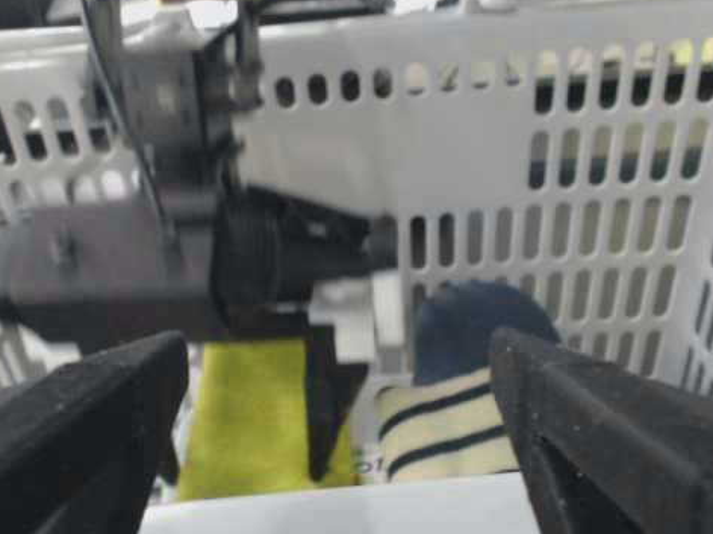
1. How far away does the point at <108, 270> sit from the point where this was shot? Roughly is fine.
0.30 meters.
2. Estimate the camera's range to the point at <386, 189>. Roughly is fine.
0.47 meters.
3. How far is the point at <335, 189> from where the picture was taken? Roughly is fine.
0.47 meters.
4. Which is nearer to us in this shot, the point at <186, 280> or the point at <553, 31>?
The point at <186, 280>.
